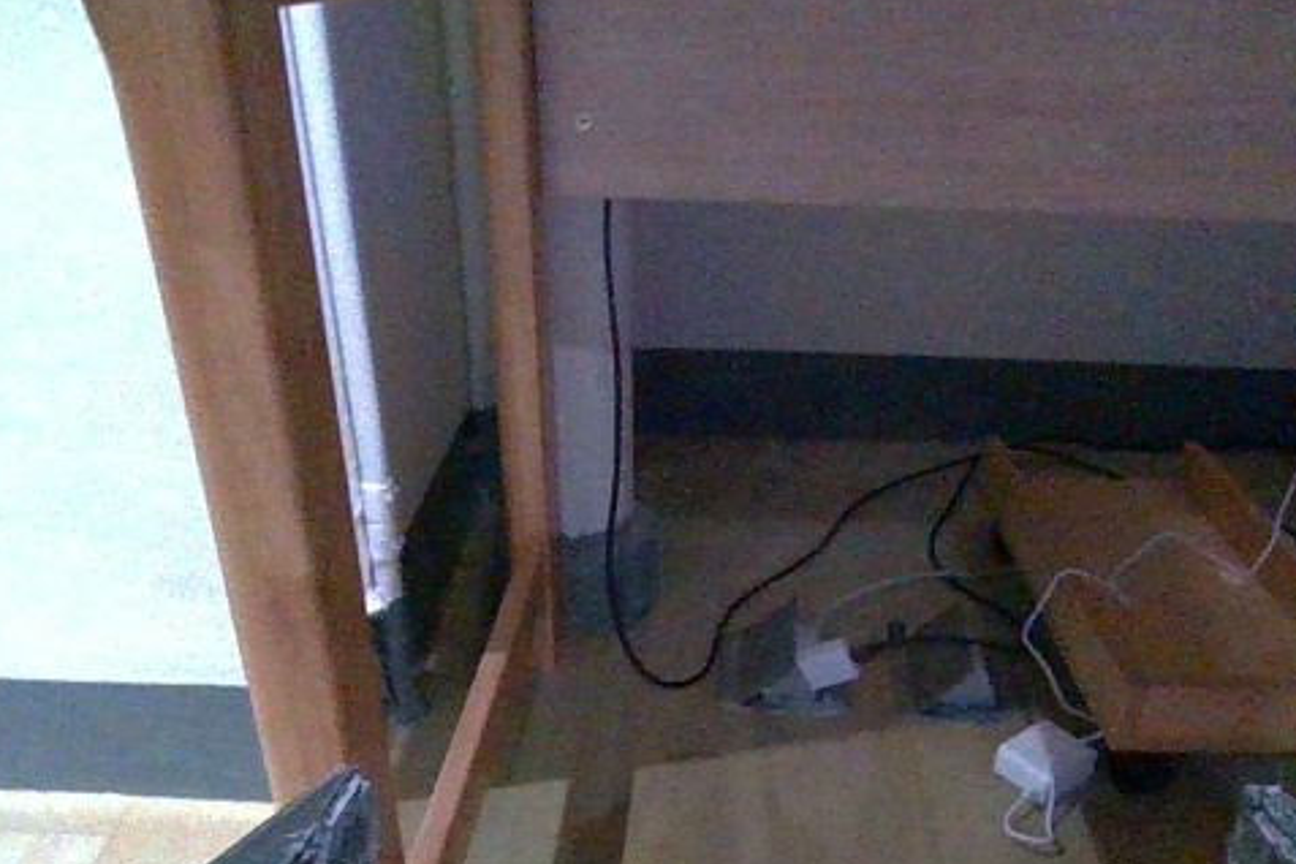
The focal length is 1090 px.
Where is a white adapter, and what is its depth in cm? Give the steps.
Location: (1047, 759)
Edge pixels: (1014, 737), (1075, 787)
Apparent size = √((1075 − 1014)² + (787 − 737)²) = 79 px
Physical size ≈ 6.2 cm
Distance = focal length × physical size / apparent size = 1090 × 6.2 / 79 = 85.5 cm
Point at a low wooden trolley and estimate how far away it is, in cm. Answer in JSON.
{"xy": [1196, 618], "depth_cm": 91.6}
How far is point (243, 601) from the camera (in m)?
0.40
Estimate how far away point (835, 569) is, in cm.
117.4
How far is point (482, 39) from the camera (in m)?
0.76
